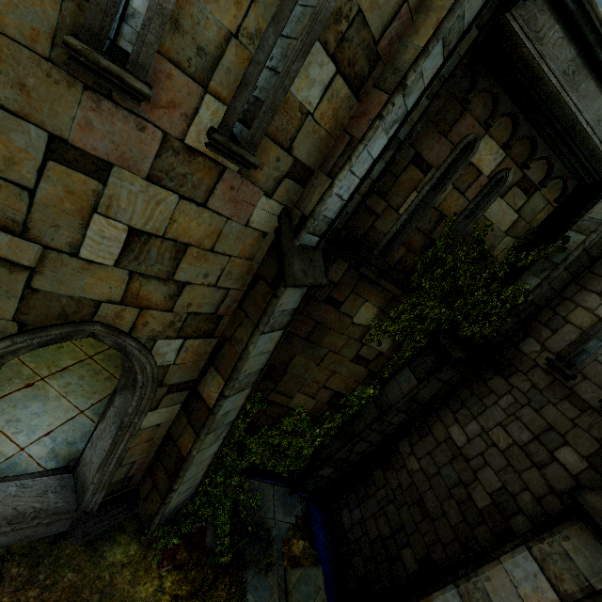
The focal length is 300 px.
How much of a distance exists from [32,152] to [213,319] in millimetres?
2456

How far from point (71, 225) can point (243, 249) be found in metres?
1.69

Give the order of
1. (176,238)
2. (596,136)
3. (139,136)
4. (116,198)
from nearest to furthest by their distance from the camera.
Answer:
(139,136) → (116,198) → (176,238) → (596,136)

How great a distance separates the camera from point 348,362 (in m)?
6.78

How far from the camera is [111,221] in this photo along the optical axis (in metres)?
2.69

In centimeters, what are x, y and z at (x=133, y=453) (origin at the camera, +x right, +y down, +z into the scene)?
(-270, 246, 484)

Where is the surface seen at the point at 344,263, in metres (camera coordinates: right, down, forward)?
(0.84, -0.71, 5.75)

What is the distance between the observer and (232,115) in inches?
103

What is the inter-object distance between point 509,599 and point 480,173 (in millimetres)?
6186

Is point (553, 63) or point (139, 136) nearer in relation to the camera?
point (139, 136)

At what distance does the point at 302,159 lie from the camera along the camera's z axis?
3.39 meters

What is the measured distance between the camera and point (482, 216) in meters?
5.74

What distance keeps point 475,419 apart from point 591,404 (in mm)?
1749

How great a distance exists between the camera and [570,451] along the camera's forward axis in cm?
449

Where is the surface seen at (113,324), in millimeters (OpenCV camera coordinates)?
(-2025, 259, 3248)

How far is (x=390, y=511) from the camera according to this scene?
617 cm

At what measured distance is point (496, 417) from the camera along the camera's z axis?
18.1ft

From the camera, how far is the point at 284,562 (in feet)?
20.3

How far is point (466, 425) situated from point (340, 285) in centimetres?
365

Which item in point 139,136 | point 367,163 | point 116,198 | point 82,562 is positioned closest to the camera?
point 139,136

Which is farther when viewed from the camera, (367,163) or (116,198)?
(367,163)

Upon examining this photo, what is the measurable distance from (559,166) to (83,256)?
7401 millimetres

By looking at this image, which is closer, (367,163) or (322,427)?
(367,163)
